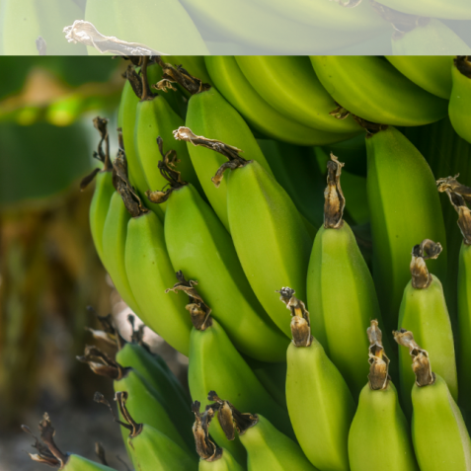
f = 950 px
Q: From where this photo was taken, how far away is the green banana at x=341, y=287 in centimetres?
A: 48.6
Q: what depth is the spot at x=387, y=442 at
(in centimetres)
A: 47.9
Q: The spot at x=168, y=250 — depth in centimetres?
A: 51.6
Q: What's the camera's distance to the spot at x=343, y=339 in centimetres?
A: 49.3
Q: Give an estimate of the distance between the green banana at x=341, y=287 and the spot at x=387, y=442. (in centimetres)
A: 8.2
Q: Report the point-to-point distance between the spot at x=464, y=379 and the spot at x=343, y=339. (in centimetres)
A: 6.8
